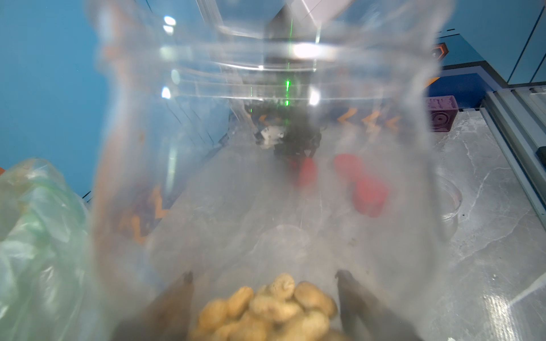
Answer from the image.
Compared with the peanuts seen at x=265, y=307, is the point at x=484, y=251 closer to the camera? nope
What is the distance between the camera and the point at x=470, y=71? around 470 mm
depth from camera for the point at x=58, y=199 around 127 mm
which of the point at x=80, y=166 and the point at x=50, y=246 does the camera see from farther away the point at x=80, y=166
